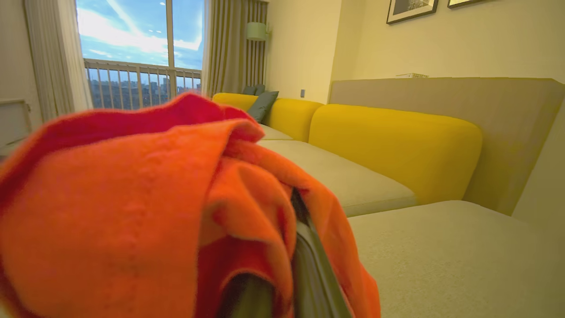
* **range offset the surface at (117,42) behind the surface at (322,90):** 0.79 metres
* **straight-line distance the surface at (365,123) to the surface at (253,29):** 2.92 metres
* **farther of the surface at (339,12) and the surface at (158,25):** the surface at (158,25)
